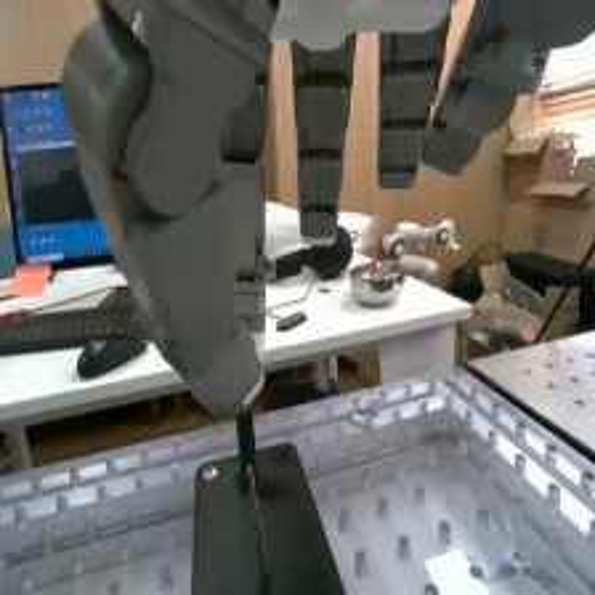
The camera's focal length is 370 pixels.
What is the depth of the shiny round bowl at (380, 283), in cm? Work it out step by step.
True size ~ 9.9 cm
Opposite edges: (351, 288), (401, 280)
Size in the image = sqrt((401 - 351)**2 + (288 - 280)**2) = 51 px
Depth = focal length * true size / size in the image = 370 * 9.9 / 51 = 71.8 cm
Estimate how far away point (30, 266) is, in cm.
85.0
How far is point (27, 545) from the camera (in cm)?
21.6
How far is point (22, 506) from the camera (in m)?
0.244
